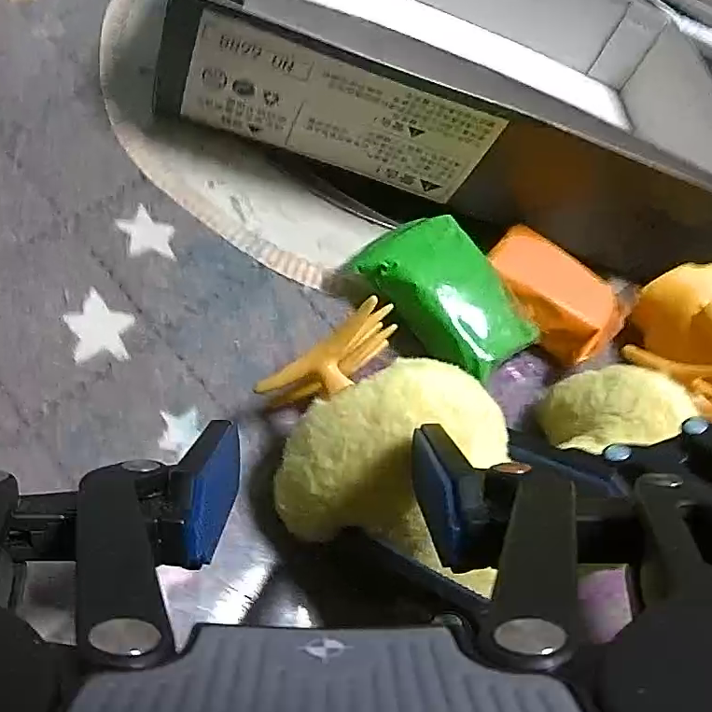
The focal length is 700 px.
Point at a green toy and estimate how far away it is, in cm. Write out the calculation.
Pixel: (445, 289)
Edges: (390, 232), (500, 362)
Size in pixels = √((500 - 390)² + (362 - 232)²) = 170 px
Real size ≈ 6.1 cm
Depth = focal length × real size / size in pixels = 700 × 6.1 / 170 = 25.1 cm
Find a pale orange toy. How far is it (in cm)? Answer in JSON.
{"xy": [575, 311], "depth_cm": 25.9}
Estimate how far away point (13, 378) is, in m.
0.192
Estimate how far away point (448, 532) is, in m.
0.106
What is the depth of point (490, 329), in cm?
23.8
